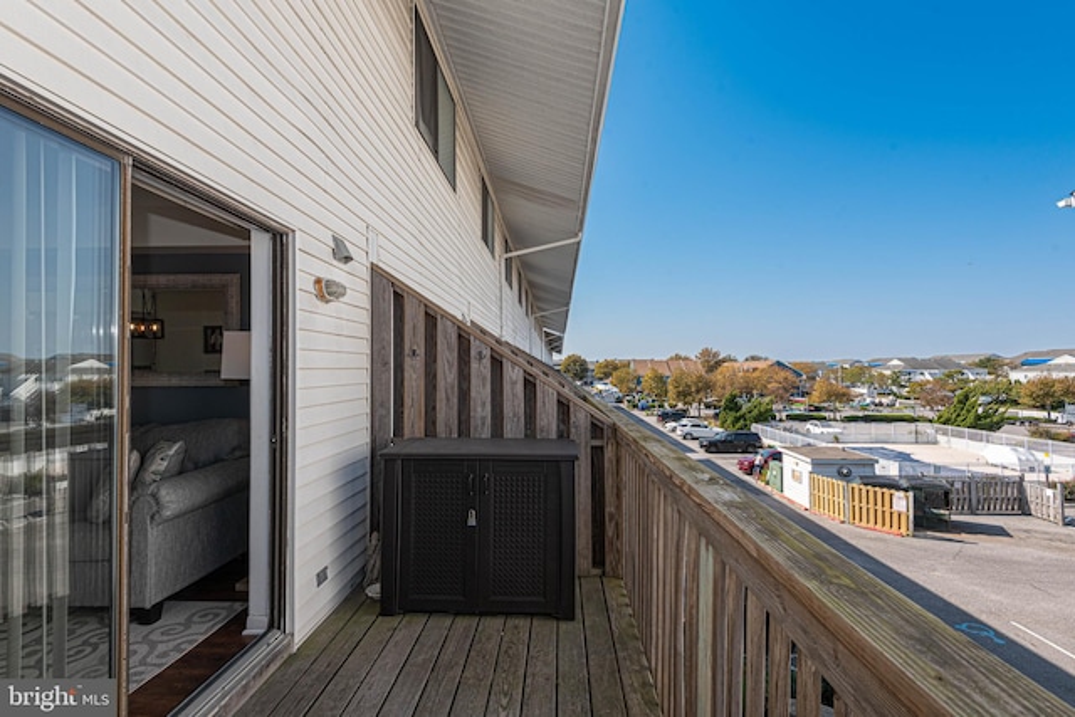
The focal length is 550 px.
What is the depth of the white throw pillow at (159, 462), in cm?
307.4
